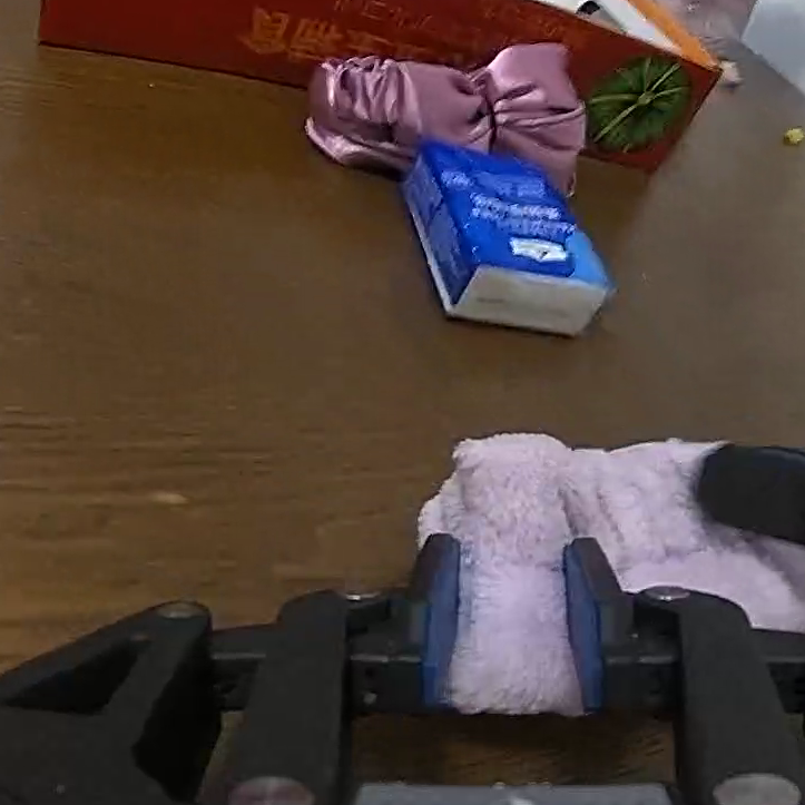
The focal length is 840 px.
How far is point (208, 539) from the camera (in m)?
0.167
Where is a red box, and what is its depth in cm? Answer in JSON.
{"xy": [255, 0], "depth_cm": 29.7}
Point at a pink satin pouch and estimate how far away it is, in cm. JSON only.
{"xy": [455, 111], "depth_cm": 30.2}
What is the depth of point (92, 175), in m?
0.234
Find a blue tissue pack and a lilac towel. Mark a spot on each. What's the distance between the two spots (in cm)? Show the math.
Blue tissue pack: at (506, 234), depth ≈ 26.6 cm
Lilac towel: at (522, 590), depth ≈ 14.0 cm
Difference across the image ≈ 7.9 cm
Depth difference = 26.6 - 14.0 = 12.6 cm
Total distance = √(difference across the image² + depth difference²) = √(7.9² + 12.6²) = 14.9 cm
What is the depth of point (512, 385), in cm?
25.2
